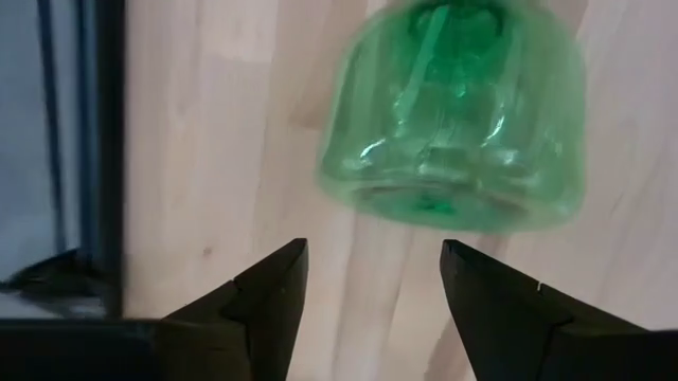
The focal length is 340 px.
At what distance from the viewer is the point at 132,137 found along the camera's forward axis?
0.759 ft

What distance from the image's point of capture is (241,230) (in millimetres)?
226

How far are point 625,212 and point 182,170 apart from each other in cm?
25.4

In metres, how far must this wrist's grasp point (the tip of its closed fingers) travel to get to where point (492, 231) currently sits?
0.10

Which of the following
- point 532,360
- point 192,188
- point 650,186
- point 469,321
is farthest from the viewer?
point 192,188

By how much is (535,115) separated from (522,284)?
121mm

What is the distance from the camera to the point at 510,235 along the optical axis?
181 mm

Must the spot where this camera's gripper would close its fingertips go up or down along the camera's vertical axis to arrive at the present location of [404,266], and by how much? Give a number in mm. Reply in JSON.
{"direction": "down", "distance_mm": 23}

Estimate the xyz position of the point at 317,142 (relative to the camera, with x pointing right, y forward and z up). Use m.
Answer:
(-0.014, 0.200, 0.030)

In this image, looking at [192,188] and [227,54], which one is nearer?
[227,54]

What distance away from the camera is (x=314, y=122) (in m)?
0.20

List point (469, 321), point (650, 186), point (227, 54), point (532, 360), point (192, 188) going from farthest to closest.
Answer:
point (192, 188) > point (227, 54) > point (650, 186) > point (469, 321) > point (532, 360)

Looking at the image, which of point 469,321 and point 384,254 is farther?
point 384,254

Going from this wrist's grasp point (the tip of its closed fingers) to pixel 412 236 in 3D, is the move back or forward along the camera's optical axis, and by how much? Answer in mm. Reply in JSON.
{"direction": "forward", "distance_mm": 86}

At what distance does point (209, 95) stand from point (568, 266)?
22.6cm

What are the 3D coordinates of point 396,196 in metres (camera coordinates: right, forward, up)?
(0.031, 0.192, -0.001)

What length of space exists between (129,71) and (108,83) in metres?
0.01

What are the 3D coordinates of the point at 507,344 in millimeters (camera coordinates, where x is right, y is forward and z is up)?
(34, 70, -31)

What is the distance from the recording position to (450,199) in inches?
7.26

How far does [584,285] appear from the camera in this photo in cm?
17.6

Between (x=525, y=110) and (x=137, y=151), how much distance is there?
9.45 inches

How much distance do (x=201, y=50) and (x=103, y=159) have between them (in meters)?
0.10

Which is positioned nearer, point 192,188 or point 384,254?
point 384,254

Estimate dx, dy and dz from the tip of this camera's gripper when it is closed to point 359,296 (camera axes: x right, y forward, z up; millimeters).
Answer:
(1, 103, -45)

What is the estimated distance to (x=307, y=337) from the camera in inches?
9.02

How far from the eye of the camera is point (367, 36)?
0.18 m

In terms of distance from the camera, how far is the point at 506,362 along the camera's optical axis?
2.77 inches
